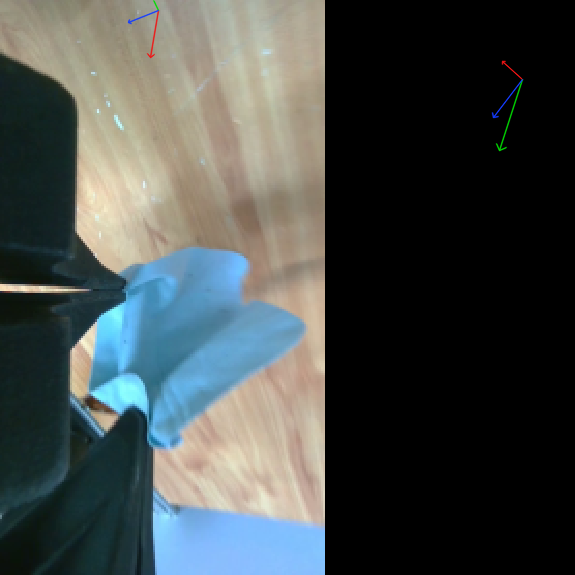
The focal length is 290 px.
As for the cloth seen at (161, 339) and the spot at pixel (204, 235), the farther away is the spot at pixel (204, 235).
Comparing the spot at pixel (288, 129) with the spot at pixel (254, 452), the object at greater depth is the spot at pixel (254, 452).
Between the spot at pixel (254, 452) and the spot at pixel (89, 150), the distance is 15 inches.
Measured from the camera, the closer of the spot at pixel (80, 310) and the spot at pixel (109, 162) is the spot at pixel (80, 310).
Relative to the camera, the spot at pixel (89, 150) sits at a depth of 7 inches.
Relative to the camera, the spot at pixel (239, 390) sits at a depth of 11 inches.
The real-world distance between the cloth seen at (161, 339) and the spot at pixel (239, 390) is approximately 7 inches.
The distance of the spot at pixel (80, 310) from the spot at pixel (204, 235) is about 5 inches.
